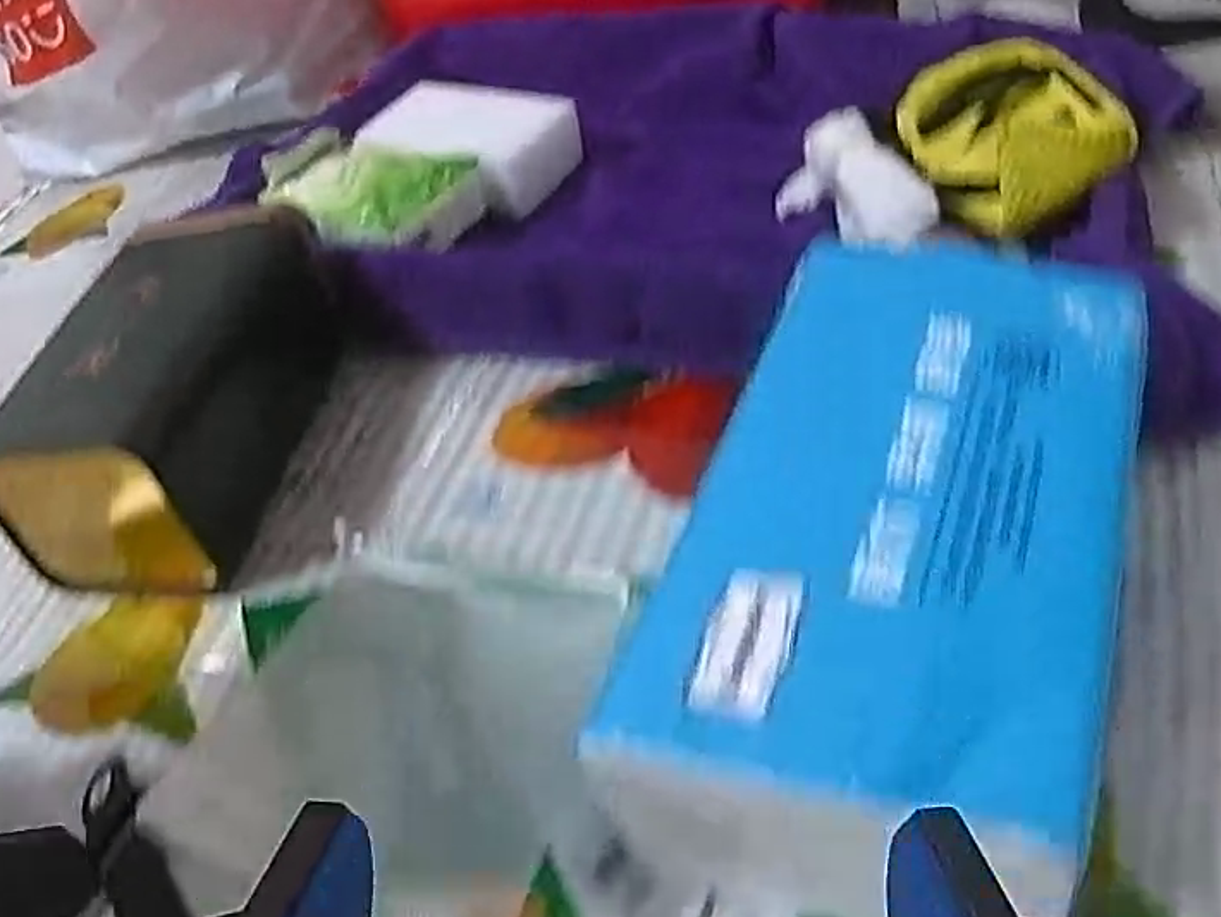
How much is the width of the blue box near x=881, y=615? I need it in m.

My estimate is 0.082 m.

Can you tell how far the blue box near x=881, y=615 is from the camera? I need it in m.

About 0.179 m.

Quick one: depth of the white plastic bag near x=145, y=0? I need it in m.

The depth is 0.438 m.

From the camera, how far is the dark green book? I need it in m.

0.257 m, roughly.

